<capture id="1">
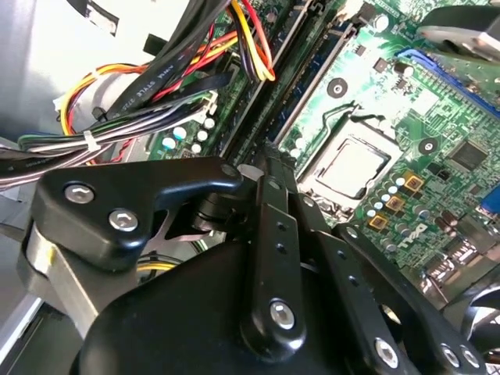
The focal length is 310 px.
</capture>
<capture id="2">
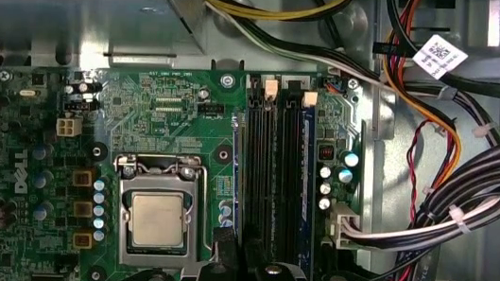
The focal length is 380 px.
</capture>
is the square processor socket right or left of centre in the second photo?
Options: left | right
left
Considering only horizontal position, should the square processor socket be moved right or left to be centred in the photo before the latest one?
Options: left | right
left
